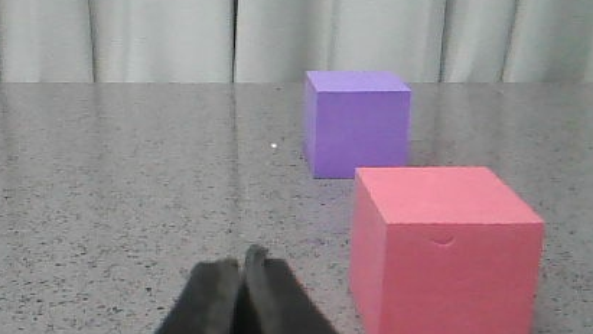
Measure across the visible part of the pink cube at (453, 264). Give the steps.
True span ≈ 8.1 cm
Endpoints: (351, 264), (538, 264)
Span in the image = 538 - 351 = 187 px
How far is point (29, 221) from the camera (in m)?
0.41
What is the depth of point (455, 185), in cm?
30.1
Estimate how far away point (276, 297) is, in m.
0.10
